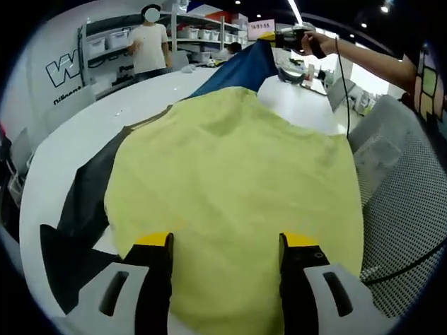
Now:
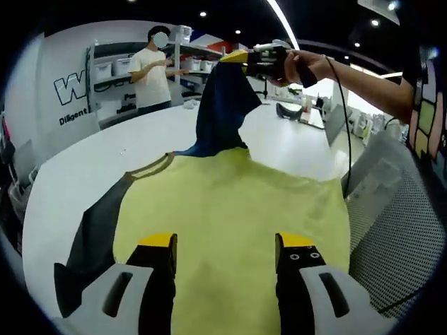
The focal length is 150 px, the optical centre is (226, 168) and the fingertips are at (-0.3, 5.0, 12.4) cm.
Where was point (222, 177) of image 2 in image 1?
[227, 123]
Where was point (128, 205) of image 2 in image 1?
[124, 154]
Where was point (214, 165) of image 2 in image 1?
[218, 112]
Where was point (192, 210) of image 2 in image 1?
[194, 153]
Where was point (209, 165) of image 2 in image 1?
[212, 113]
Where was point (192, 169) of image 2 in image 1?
[195, 117]
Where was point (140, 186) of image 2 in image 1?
[137, 136]
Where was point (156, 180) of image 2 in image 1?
[155, 130]
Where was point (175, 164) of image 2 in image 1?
[176, 112]
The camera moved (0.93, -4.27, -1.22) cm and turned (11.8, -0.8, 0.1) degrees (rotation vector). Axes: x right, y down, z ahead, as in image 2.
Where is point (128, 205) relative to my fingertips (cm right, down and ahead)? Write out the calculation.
Same point in image 1: (124, 154)
Lens distortion: too large to triangulate
Depth ≈ 21.4 cm
Right of the camera ≈ -16.9 cm
Down from the camera ≈ 6.3 cm
From the fingertips = (right, down, depth) - fingertips = (-16.9, 6.3, 21.4) - (-0.3, 5.0, 12.4) = (-16.6, 1.3, 9.0) cm
Would closing now pinch that exact spot? no
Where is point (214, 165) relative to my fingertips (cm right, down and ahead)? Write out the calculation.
Same point in image 1: (218, 112)
Lens distortion: too large to triangulate
Depth ≈ 30.5 cm
Right of the camera ≈ -2.3 cm
Down from the camera ≈ -0.8 cm
From the fingertips = (right, down, depth) - fingertips = (-2.3, -0.8, 30.5) - (-0.3, 5.0, 12.4) = (-2.0, -5.8, 18.1) cm
Would closing now pinch that exact spot? no
